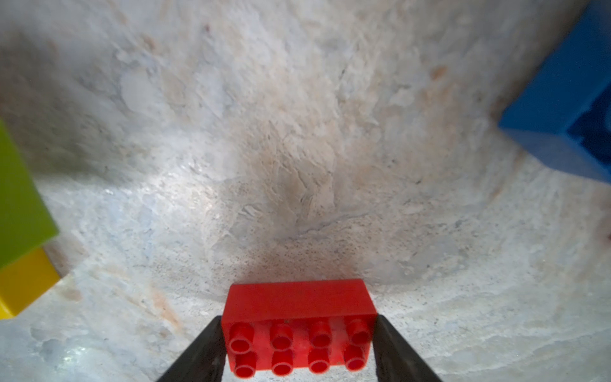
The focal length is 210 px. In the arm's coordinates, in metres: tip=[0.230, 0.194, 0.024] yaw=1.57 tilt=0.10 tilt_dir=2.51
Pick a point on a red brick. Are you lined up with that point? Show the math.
Red brick: at (298, 317)
Spot straight below the gripper: (297, 324)
Error right in the image ≈ -0.001 m
Error up in the image ≈ 0.010 m
Image right, in the arm's axes = (cos(yaw), sin(yaw)) = (cos(1.57), sin(1.57)) = (0.001, 1.000)
Image up, in the arm's axes = (-sin(yaw), cos(yaw)) = (-1.000, 0.001)
Move = error right × image right + error up × image up = -0.001 × (0.001, 1.000) + 0.010 × (-1.000, 0.001) = (-0.010, -0.001) m
Target = tip + move = (0.230, 0.194) + (-0.010, -0.001) = (0.220, 0.193) m
Distance to move = √((-0.010)² + (-0.001)²) = 0.010 m
Lined up (within 0.02 m)? 0.010 < 0.02, so yes
